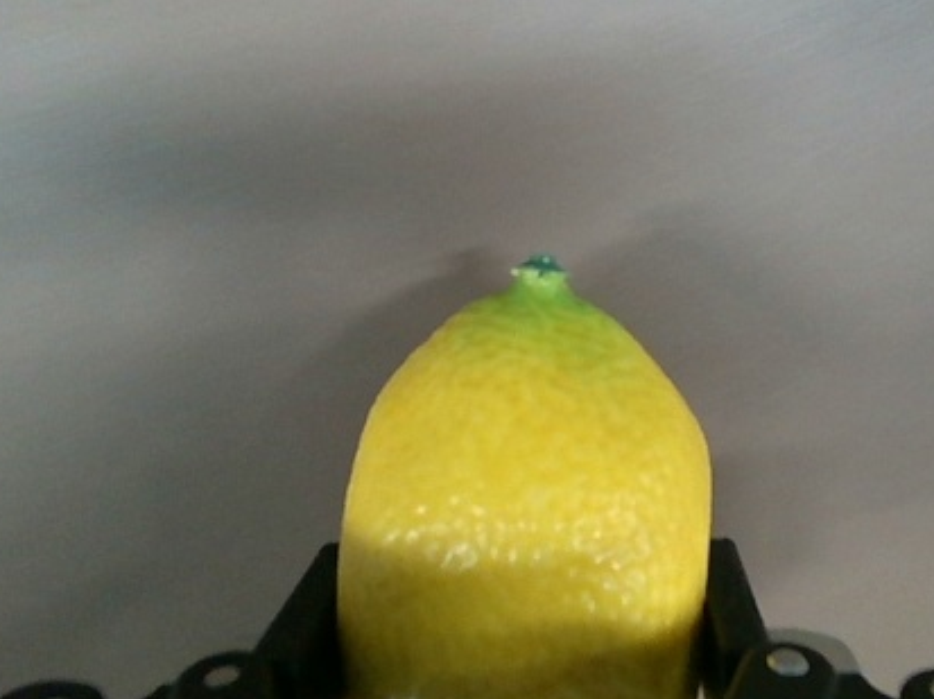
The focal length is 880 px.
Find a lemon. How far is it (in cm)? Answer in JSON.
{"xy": [528, 523], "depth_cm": 11.7}
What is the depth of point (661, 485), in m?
0.13
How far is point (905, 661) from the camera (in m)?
0.20
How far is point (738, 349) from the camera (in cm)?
18.4
